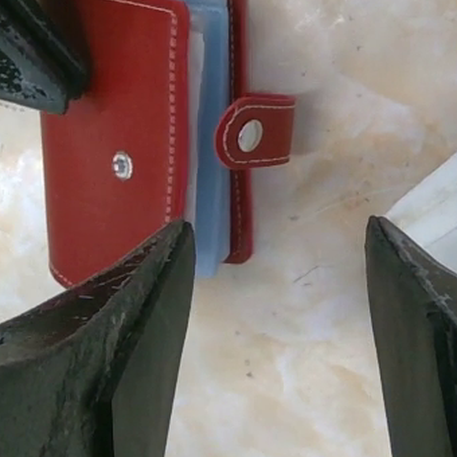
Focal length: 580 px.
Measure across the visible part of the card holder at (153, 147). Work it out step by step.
Real size ≈ 8.4 cm
Opposite edges: (41, 131), (292, 117)
Apparent size = sqrt((292 - 41)^2 + (131 - 117)^2) = 251 px
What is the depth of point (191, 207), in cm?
17.3
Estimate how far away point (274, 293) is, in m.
0.215
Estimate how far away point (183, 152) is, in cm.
16.3
